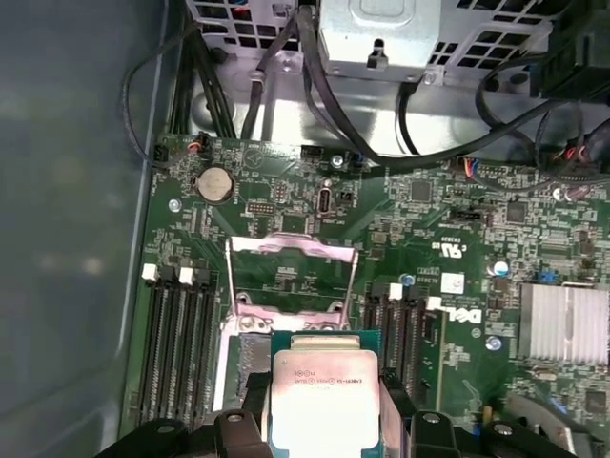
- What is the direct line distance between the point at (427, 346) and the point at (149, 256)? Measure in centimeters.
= 16.7
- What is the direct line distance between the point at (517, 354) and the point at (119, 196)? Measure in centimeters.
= 24.0
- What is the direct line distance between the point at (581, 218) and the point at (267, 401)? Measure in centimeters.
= 21.5
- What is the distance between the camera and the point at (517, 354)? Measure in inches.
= 8.6
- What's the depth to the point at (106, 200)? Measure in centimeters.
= 18.6
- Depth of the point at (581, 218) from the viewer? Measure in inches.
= 8.9
